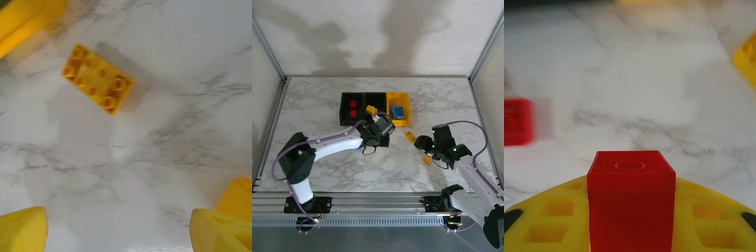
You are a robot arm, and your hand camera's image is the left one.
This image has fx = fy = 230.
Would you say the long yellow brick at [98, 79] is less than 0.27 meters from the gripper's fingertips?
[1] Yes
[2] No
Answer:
[1] Yes
